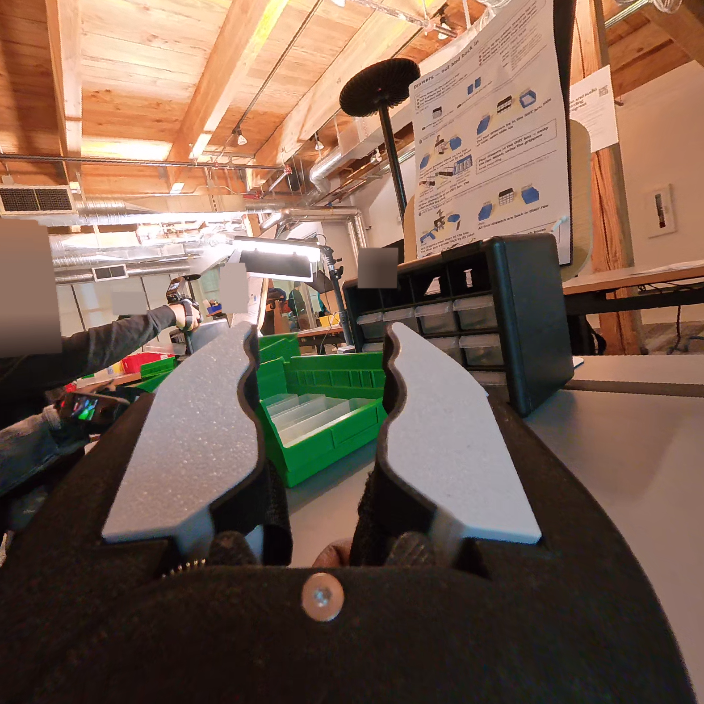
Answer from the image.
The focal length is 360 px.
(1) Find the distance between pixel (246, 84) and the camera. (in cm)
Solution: 377.0
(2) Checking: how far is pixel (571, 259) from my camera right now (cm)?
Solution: 52.9
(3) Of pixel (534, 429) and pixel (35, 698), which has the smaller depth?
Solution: pixel (35, 698)
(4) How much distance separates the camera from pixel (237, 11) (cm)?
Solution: 276.6
